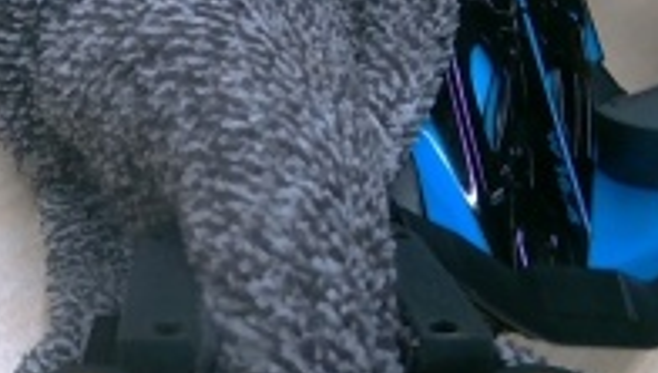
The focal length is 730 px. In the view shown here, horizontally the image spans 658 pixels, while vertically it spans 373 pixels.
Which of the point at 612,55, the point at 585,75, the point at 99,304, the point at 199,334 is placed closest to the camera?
the point at 199,334

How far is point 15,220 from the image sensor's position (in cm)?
11.9

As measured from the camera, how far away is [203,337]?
0.072 m

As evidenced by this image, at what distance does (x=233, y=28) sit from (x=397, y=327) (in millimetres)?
39

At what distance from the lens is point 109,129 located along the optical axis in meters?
0.089

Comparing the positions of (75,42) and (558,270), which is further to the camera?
(558,270)

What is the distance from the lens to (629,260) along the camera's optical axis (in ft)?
0.427

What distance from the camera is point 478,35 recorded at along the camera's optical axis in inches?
5.49

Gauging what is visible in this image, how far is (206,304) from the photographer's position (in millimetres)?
75

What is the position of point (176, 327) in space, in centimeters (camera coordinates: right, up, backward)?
(-1.6, -1.4, -7.2)

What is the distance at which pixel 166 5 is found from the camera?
0.287 feet

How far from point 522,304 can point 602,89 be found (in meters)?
0.055

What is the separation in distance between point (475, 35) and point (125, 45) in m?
0.073

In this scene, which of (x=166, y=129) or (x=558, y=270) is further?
(x=558, y=270)

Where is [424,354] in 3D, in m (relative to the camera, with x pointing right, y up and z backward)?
(0.009, -0.016, -0.072)

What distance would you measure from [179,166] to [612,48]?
0.162 m

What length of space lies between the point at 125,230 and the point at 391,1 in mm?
47

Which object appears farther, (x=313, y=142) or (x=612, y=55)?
(x=612, y=55)

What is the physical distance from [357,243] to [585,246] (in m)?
0.064

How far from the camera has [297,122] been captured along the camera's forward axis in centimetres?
8.3

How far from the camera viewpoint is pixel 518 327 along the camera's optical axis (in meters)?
0.111

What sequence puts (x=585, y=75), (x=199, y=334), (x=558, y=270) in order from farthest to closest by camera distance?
(x=585, y=75), (x=558, y=270), (x=199, y=334)

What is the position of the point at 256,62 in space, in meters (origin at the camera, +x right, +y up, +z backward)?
(-0.009, 0.014, -0.085)
